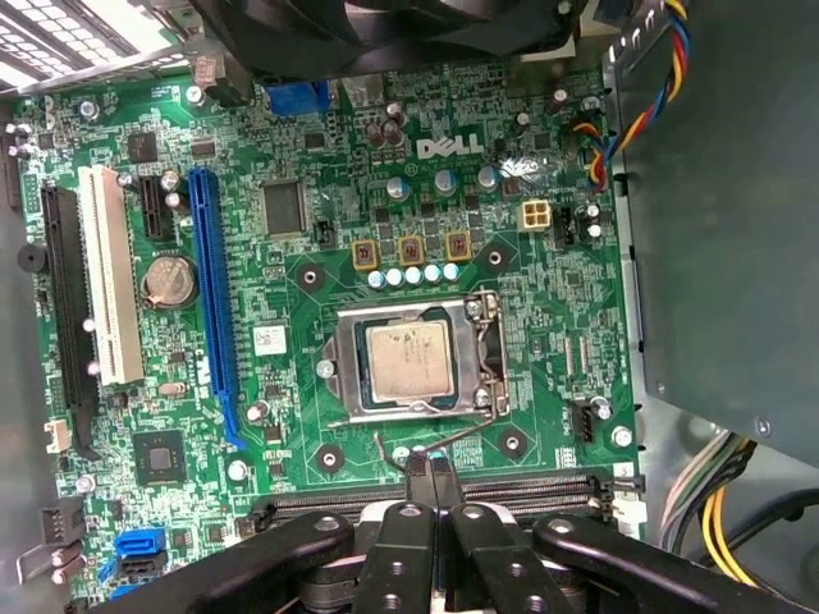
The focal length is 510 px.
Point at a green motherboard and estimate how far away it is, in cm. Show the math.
Pixel: (374, 261)
Edge pixels: (138, 338), (621, 280)
Size in pixels = √((621 - 138)² + (338 - 280)²) = 486 px
Actual size ≈ 20.2 cm
Distance from the camera = focal length × actual size / size in pixels = 510 × 20.2 / 486 = 21.2 cm
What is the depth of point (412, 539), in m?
0.100
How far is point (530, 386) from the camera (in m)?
0.206
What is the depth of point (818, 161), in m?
0.108
